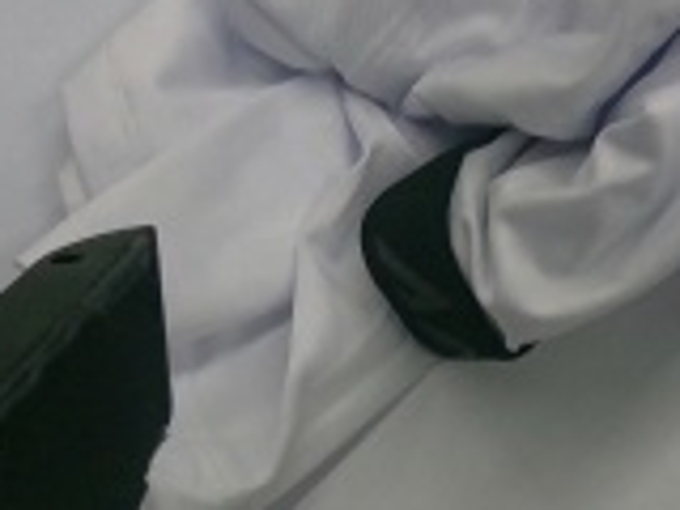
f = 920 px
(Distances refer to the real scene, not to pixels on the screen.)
* **the spot at (201, 427) to the spot at (605, 282) dist:** 9.0 cm
* **viewer distance to the spot at (558, 240):** 16.8 cm
* **the spot at (605, 282) or the spot at (201, 427) farther away:** The spot at (201, 427)
* **more remote of the spot at (218, 180) and the spot at (558, 61):** The spot at (218, 180)
* **farther-by the spot at (99, 159) vs the spot at (584, 150):** 3.5 cm
* **real distance the spot at (584, 150) to the spot at (218, 180):** 8.3 cm
